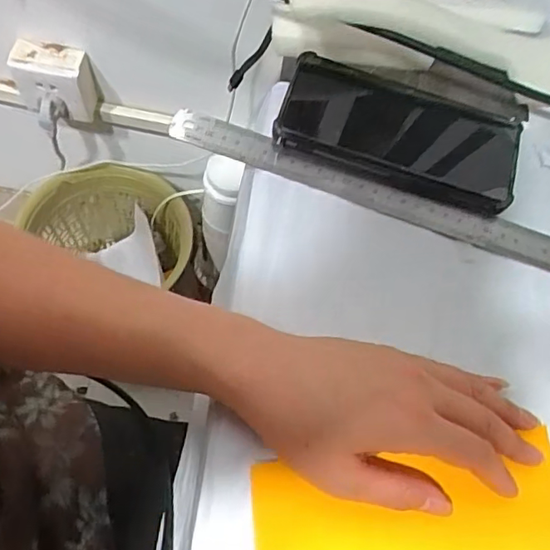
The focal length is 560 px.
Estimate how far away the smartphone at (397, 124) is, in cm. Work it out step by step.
Edges: (283, 99), (516, 174)
True span parallel to the image plane ≈ 17.2 cm
Span in pixels = √((516 - 283)² + (174 - 99)²) = 245 px
Distance = focal length × true span / span in pixels = 560 × 17.2 / 245 = 39.3 cm
